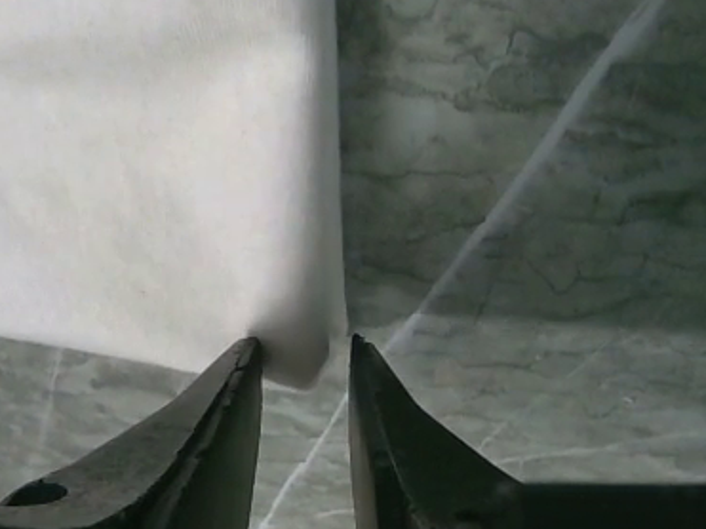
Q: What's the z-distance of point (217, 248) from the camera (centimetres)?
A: 14.4 cm.
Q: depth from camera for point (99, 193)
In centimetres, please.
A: 14.0 cm.
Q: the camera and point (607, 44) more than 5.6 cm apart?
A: Yep.
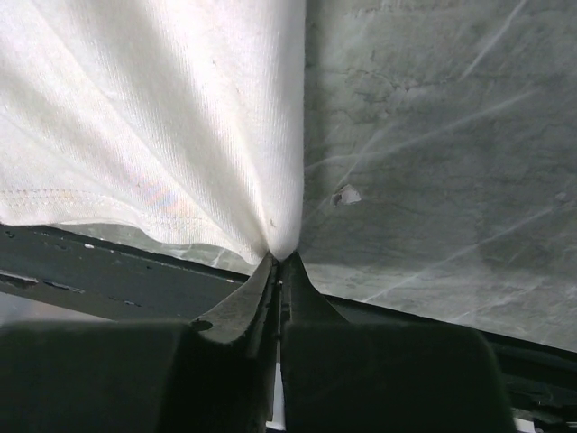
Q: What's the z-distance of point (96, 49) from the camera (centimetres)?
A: 8.6 cm.
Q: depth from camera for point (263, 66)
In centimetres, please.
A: 8.0 cm.
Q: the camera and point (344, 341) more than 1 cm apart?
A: Yep.
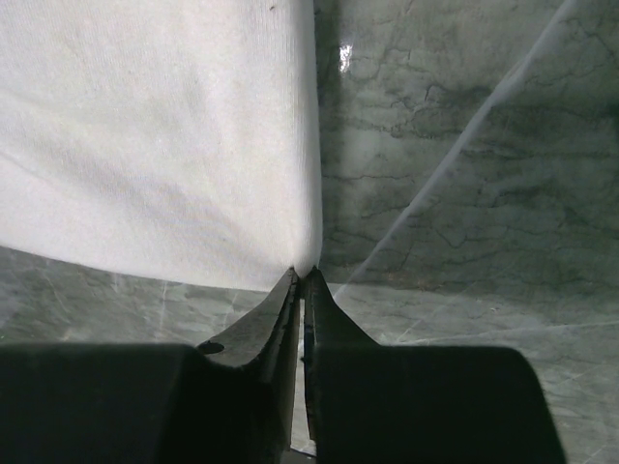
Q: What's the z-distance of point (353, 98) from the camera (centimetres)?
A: 9.7 cm.
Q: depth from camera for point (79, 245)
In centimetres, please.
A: 17.7 cm.
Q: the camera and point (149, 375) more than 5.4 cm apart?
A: Nope.
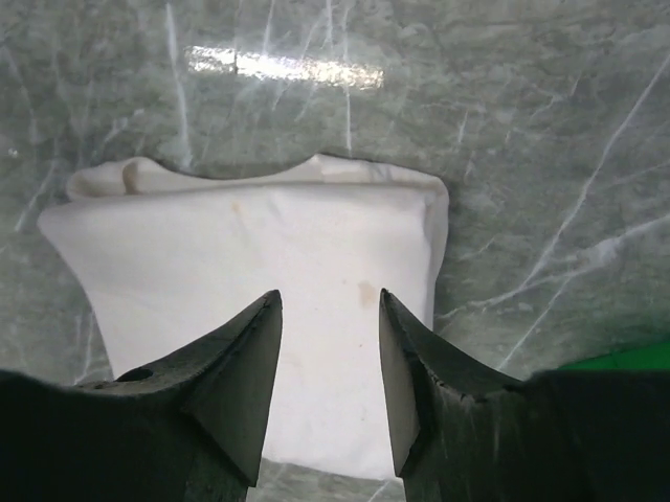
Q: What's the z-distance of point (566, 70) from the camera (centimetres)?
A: 20.5 cm.
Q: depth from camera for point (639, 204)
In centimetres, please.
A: 22.0 cm.
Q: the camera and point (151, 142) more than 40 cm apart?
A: Nope.
